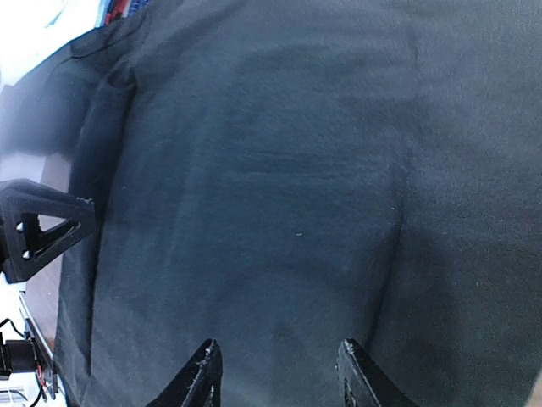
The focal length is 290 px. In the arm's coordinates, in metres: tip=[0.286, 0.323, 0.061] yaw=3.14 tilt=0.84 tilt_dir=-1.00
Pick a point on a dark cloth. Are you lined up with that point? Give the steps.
Dark cloth: pixel (309, 173)
Where the gripper would land if lowered vertically: (327, 333)
Gap right in the picture ≈ -0.006 m
Gap up in the picture ≈ 0.083 m
Picture right, in the arm's axes = (cos(yaw), sin(yaw)) = (cos(3.14), sin(3.14)) = (-1.000, 0.002)
Picture up, in the arm's axes = (-sin(yaw), cos(yaw)) = (-0.002, -1.000)
Move = gap right · picture right + gap up · picture up = -0.006 · (-1.000, 0.002) + 0.083 · (-0.002, -1.000) = (0.006, -0.083) m
Target = tip + move = (0.286, 0.323) + (0.006, -0.083) = (0.292, 0.240) m
Length of the move = √(0.006² + (-0.083)²) = 0.083 m
Lined up (within 0.02 m)? 0.083 ≥ 0.02, so no
